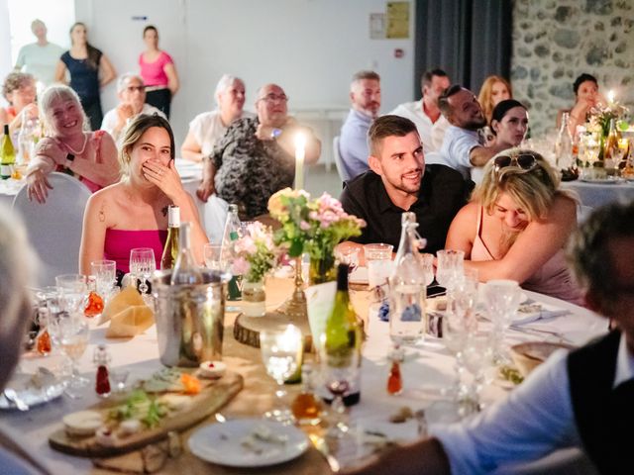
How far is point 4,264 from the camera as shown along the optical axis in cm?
128

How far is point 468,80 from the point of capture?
9516 millimetres

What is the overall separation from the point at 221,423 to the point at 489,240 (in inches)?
65.4

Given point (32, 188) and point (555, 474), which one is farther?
point (32, 188)

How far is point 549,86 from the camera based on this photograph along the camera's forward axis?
8469 millimetres

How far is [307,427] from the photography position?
5.20 ft

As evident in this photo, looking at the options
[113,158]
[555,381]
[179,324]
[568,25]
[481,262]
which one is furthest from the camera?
[568,25]

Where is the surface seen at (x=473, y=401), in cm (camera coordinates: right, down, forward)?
(32, 33, 164)

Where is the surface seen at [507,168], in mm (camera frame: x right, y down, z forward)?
(649, -234, 2744)

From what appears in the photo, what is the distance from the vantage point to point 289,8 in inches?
401

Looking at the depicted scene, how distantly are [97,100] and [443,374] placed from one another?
29.2ft

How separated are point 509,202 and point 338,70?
7.76m

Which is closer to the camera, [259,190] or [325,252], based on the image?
[325,252]

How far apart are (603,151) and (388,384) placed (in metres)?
3.72

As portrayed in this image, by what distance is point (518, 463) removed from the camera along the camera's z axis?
1426 millimetres

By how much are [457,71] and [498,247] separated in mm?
6920

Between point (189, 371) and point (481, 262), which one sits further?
point (481, 262)

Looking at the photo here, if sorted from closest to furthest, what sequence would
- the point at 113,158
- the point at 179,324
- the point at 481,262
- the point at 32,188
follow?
the point at 179,324
the point at 481,262
the point at 32,188
the point at 113,158

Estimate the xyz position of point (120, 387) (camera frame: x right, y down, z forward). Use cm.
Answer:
(-43, 33, 176)

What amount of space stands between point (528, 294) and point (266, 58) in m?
8.25

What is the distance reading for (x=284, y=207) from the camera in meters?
1.98

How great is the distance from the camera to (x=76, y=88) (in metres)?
9.80

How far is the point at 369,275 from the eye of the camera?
8.36 feet
